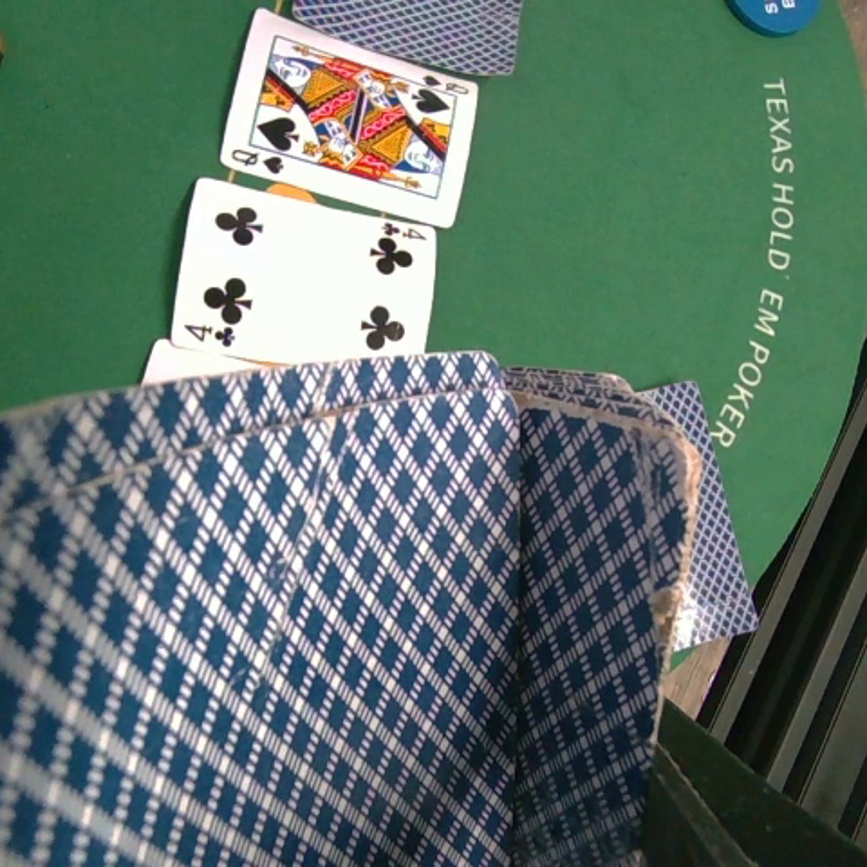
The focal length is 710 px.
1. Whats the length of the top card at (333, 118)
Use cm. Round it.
9cm
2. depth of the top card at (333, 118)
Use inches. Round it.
10in
